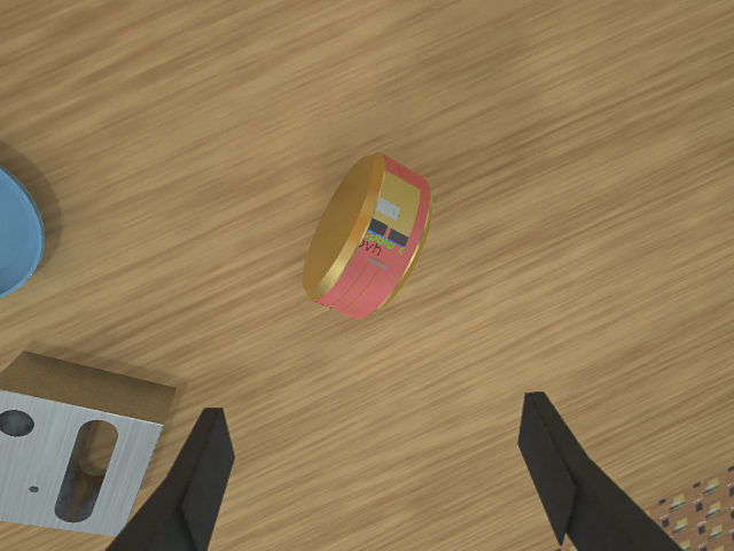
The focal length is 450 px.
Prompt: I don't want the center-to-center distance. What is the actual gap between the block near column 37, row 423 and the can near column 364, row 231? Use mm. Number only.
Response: 119

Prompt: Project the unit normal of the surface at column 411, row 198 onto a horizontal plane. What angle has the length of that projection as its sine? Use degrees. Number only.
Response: 48

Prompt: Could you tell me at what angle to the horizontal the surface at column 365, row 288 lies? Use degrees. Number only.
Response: 20

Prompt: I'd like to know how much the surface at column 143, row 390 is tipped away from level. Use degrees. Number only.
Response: 90

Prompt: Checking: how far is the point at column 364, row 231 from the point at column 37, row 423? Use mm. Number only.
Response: 216

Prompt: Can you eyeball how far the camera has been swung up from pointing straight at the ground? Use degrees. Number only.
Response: 24

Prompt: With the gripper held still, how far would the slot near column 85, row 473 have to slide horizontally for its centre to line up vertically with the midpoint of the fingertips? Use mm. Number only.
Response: 194

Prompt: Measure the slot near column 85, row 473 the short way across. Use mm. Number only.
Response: 21

